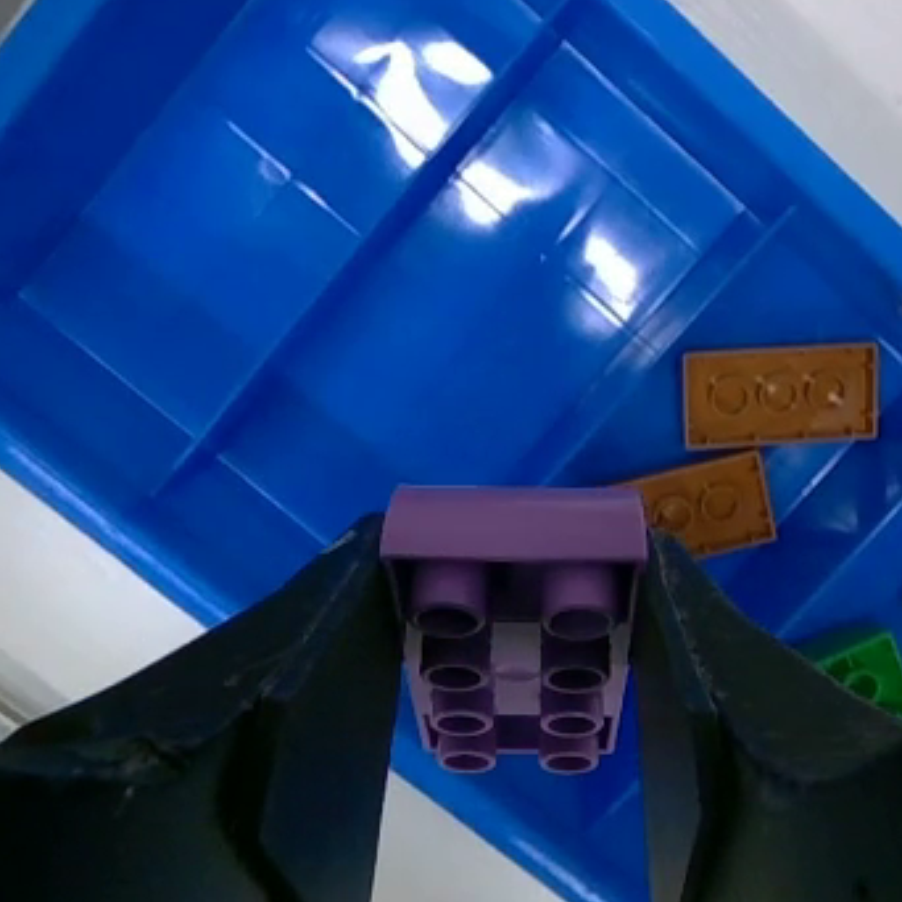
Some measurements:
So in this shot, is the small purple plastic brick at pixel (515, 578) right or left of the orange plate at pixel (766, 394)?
Left.
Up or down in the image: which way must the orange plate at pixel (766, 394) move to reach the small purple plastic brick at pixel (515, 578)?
Down.
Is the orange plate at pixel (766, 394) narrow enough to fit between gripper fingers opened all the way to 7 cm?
Yes.
